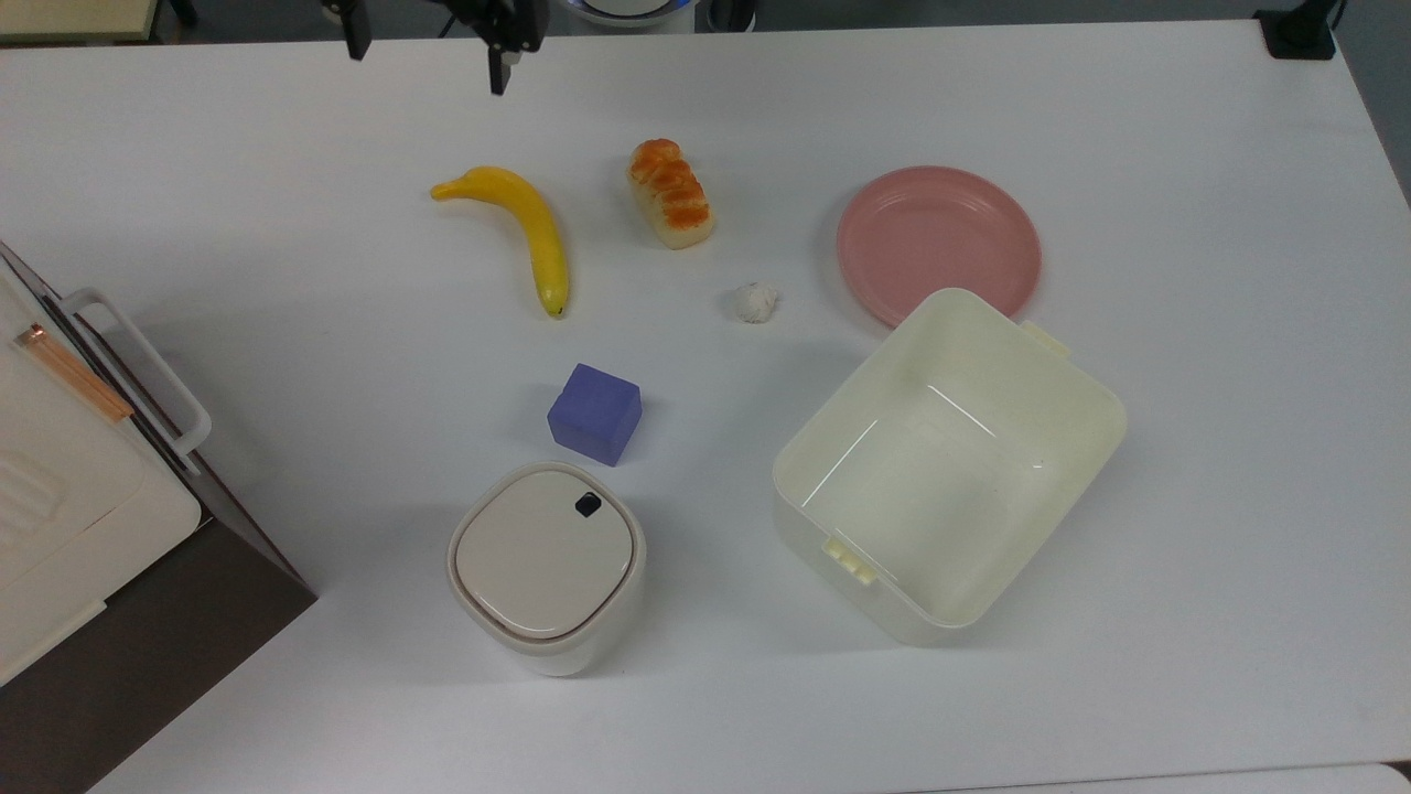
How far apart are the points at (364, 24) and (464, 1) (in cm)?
9.5
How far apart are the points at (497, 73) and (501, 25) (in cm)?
3.1
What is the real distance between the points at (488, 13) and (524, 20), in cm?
2.6
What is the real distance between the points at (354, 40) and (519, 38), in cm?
11.5
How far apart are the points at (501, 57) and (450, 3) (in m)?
0.050
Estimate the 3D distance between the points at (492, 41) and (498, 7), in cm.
2.2
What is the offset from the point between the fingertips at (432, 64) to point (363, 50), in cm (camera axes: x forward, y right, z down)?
-0.7, -4.3, -0.7
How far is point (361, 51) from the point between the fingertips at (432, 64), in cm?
4.4
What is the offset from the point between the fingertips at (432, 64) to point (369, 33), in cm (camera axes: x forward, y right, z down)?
-0.3, -4.0, -1.9
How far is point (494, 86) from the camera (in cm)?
63.0
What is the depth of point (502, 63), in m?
0.616
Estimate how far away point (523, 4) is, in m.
0.566
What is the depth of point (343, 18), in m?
0.605
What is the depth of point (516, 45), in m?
0.601
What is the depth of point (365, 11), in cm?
62.1
